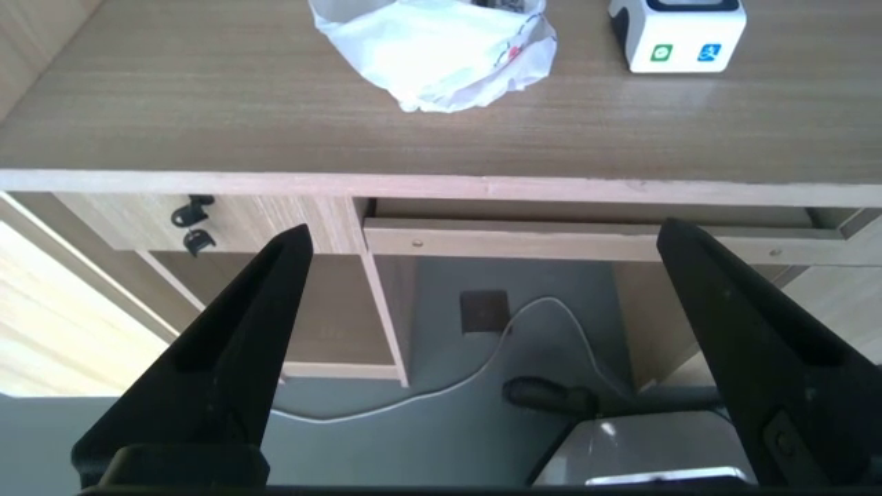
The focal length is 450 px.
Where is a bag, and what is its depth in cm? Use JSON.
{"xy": [448, 53], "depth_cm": 38.3}
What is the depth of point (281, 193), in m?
0.402
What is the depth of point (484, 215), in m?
0.492
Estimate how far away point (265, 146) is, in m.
0.400
